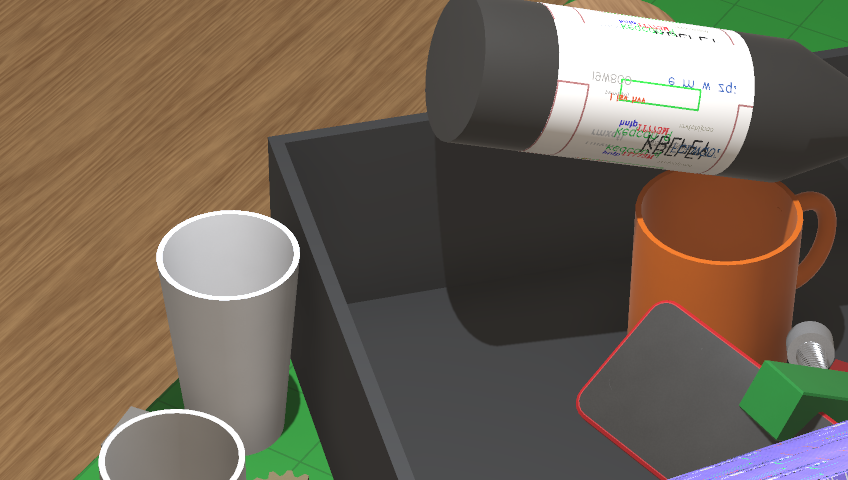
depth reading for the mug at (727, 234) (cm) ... 158
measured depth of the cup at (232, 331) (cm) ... 144
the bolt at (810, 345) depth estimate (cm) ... 152
